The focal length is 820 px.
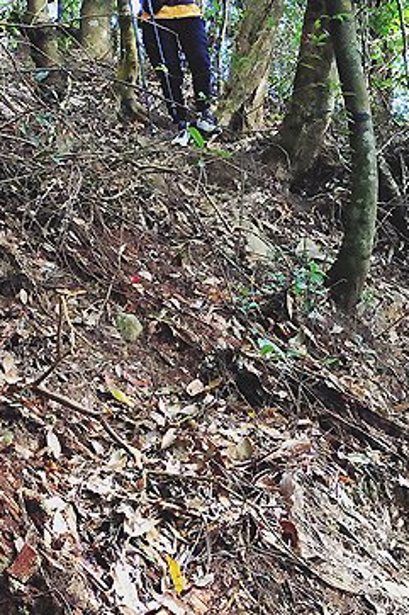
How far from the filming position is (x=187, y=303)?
5090mm

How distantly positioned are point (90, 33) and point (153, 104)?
140 centimetres

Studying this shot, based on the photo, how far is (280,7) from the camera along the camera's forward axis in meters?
7.47

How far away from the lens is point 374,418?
487 centimetres

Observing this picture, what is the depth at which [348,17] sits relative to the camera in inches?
197

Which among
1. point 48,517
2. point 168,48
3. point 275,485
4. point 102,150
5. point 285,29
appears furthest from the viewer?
point 285,29

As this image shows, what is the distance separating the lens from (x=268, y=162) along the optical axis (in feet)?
23.0

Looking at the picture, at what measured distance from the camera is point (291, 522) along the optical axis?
3806mm

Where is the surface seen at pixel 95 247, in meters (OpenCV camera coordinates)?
(-0.66, -0.37, 4.98)

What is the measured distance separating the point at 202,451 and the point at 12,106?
2.71 meters

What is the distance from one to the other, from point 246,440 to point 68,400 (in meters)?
1.00

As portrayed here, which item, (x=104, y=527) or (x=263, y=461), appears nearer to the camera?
(x=104, y=527)

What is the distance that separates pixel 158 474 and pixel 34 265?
1518 millimetres

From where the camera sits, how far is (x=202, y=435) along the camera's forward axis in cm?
412

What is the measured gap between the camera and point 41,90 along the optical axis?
18.2 ft

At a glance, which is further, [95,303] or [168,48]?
[168,48]

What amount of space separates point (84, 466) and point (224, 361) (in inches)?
55.7

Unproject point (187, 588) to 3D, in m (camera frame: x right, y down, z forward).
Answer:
(-0.07, 1.10, 3.27)

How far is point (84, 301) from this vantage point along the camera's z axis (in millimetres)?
4614

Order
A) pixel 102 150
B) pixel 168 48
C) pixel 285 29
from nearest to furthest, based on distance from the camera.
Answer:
pixel 102 150, pixel 168 48, pixel 285 29

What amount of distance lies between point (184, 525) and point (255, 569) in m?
0.35

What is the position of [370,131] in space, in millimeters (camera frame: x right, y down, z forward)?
(1067, -1128, 5218)

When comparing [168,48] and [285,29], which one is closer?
[168,48]
